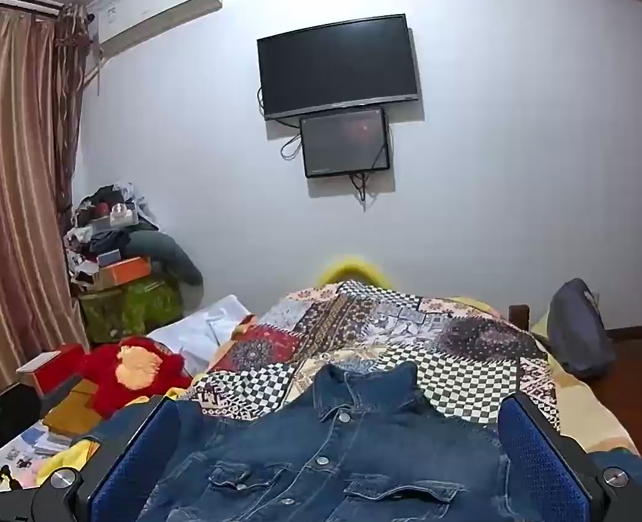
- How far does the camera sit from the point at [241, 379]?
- 77.5 cm
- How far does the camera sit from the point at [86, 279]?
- 168.3 cm
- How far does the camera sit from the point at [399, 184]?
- 174.1 cm
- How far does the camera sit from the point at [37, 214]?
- 162.3 cm
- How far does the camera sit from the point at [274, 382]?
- 76.3 cm
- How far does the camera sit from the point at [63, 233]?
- 189.2 cm
